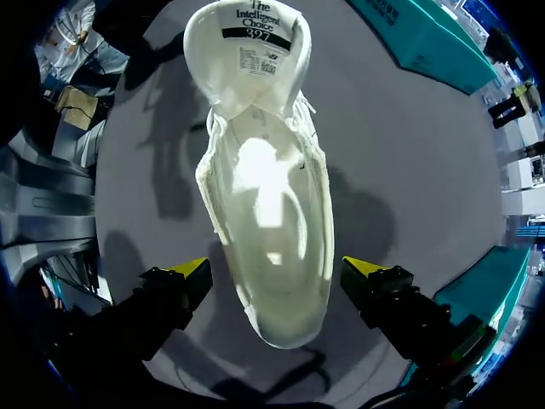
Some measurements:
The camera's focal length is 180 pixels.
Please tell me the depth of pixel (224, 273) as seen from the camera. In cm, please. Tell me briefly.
Pixel (224, 273) sits about 20.0 cm away.
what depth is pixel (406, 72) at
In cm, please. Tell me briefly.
21.2 cm, roughly.
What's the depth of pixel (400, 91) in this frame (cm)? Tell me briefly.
Around 21.0 cm.
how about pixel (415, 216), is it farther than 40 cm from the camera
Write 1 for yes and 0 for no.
0
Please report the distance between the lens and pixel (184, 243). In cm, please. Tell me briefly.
Pixel (184, 243) sits about 20.5 cm away.
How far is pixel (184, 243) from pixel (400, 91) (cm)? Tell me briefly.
I get 40.1 cm.
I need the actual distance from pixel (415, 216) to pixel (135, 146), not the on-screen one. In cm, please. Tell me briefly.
Best guess: 43.8 cm.
